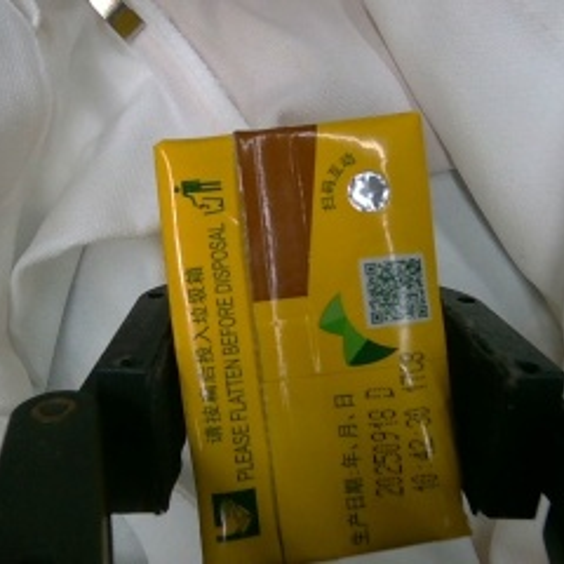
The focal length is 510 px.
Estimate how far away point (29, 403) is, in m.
0.066
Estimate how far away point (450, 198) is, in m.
0.195
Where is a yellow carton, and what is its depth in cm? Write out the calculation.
Position in the image: (297, 203)
Edge pixels: (179, 357), (440, 328)
Apparent size = √((440 − 179)² + (357 − 328)²) = 263 px
True size ≈ 3.8 cm
Distance from the camera = focal length × true size / apparent size = 510 × 3.8 / 263 = 7.4 cm
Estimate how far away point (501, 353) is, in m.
0.072
